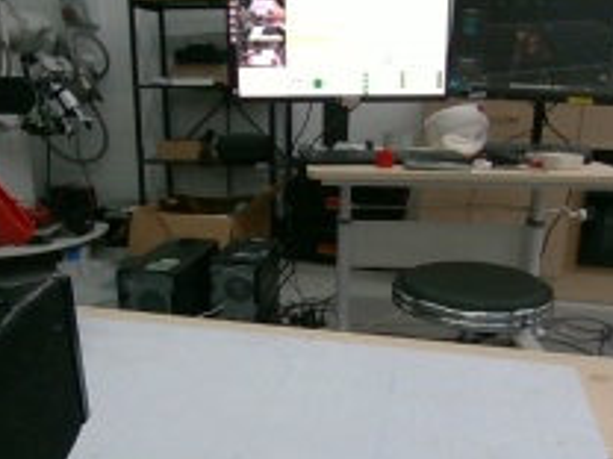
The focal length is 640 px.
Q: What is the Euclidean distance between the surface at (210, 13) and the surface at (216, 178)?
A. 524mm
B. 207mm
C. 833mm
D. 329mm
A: C
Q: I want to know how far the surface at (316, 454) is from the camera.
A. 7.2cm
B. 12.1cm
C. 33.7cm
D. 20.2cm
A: C
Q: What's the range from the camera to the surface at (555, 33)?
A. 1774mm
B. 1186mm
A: A
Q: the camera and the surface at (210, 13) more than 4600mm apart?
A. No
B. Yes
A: A
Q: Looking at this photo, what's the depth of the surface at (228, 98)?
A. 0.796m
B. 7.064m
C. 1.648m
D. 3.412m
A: D
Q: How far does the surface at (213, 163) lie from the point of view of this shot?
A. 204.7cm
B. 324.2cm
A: B
